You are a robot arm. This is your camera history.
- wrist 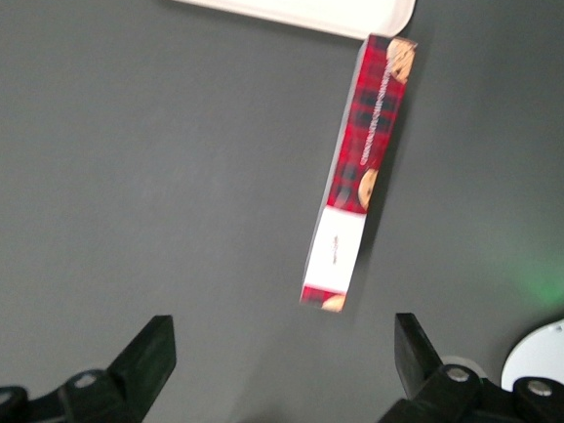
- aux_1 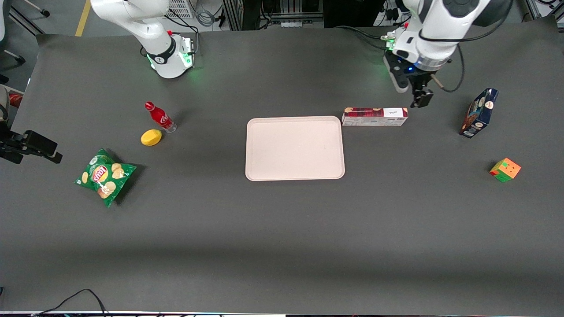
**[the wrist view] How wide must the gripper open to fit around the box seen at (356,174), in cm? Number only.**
3.9

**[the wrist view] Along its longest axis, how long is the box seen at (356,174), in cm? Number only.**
23.0

